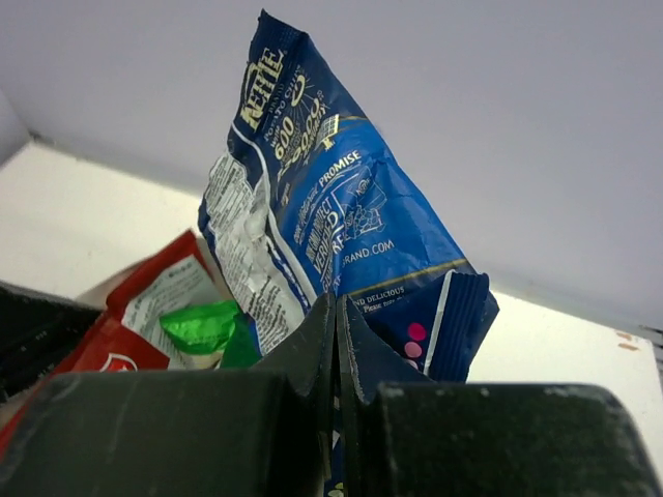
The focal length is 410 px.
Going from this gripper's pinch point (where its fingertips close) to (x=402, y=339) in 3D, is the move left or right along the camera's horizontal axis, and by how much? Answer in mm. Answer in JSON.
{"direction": "right", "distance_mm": 23}

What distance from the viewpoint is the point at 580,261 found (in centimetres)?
60.6

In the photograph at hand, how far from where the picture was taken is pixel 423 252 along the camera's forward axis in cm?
13.7

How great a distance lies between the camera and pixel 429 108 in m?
0.47

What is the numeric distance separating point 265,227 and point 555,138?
413 millimetres

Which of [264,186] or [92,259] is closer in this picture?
[264,186]

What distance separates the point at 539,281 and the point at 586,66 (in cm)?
36.3

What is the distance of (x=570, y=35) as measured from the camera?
1.244 ft

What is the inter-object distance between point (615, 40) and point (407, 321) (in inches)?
15.65

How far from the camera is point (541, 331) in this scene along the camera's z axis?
640mm

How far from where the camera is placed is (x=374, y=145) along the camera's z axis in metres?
0.15

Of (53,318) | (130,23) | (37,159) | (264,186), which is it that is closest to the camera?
(264,186)

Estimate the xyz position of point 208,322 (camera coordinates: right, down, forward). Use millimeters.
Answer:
(-108, 55, 334)

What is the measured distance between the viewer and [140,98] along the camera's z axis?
58.6 centimetres

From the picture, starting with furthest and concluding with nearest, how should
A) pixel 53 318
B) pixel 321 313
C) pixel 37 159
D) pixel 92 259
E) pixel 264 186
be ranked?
1. pixel 37 159
2. pixel 92 259
3. pixel 53 318
4. pixel 264 186
5. pixel 321 313

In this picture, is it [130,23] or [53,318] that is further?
[130,23]

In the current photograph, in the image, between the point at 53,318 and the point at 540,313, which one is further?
the point at 540,313

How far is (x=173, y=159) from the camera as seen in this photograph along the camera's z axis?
0.67 meters

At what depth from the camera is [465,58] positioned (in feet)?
1.38

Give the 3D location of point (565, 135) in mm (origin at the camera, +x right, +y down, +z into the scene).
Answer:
(255, -136, 457)

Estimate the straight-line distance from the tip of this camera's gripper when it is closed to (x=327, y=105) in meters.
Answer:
0.08

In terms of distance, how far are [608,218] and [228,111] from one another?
531 millimetres

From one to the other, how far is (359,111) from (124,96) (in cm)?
57.1

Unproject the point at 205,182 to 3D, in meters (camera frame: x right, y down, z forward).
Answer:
(-0.227, -0.122, 0.688)

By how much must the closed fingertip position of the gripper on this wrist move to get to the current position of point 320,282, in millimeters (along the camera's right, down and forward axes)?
(-6, -8, 0)

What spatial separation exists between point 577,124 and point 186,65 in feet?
1.56

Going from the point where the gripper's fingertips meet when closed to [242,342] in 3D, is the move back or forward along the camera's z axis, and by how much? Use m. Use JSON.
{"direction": "forward", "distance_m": 0.171}
